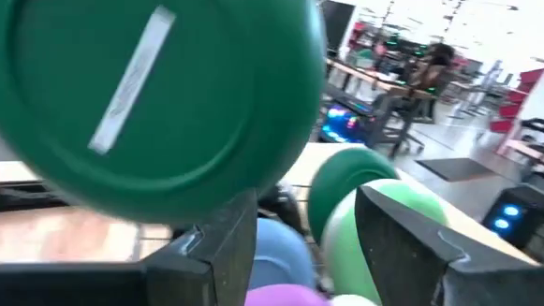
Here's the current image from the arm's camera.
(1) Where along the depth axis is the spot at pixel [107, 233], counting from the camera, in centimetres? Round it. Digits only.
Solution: 58
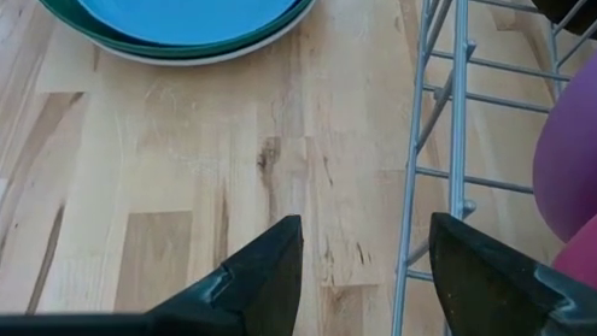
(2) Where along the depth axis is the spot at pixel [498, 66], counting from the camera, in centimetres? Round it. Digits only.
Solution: 33
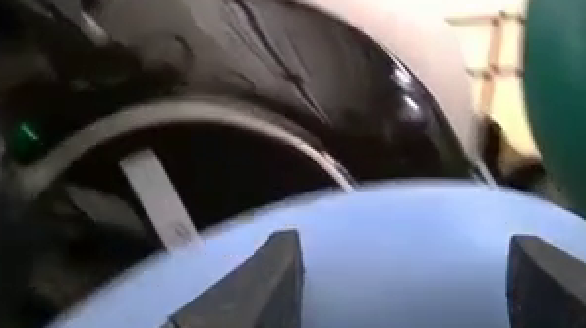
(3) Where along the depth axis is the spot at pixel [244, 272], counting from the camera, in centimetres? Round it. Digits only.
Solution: 9
